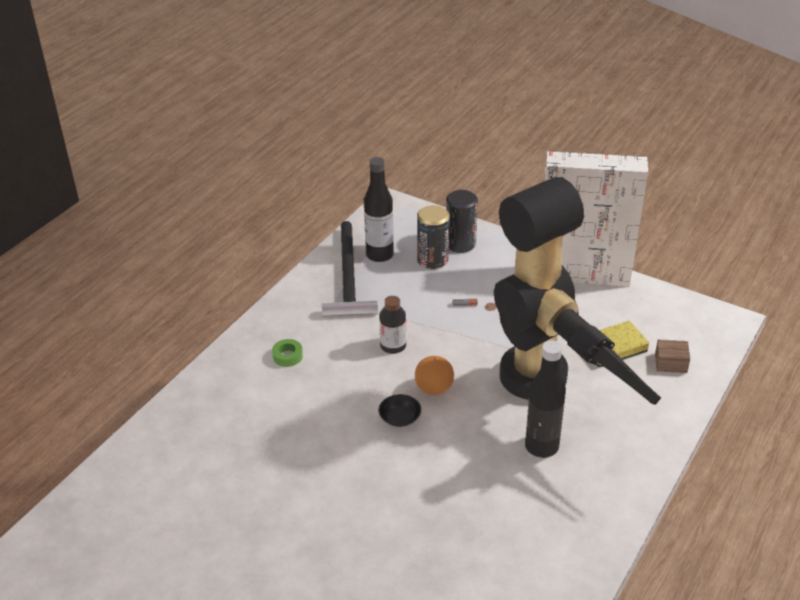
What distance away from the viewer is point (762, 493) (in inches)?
108.27

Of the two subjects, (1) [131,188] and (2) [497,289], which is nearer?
(2) [497,289]

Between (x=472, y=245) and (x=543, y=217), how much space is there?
56.7 centimetres

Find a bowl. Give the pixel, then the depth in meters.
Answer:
(399, 410), 1.964 meters

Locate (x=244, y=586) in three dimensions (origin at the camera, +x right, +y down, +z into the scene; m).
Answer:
(-0.239, 0.441, 1.688)

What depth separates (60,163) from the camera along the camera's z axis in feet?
11.87

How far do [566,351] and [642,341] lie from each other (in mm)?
143

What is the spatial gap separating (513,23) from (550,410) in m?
3.25

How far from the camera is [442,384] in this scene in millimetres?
1961

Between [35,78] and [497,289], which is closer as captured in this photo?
[497,289]

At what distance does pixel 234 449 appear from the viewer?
1904 millimetres

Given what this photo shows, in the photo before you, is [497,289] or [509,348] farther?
[509,348]

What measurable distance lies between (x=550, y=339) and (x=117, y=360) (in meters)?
1.63

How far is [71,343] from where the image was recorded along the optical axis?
320.9 centimetres

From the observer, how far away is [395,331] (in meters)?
2.05

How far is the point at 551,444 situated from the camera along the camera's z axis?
1.86 meters

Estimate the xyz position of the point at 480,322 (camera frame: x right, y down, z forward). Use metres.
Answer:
(0.158, 0.044, 2.148)

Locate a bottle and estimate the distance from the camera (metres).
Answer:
[378, 215], 2.220 metres

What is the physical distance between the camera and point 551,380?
177.8cm
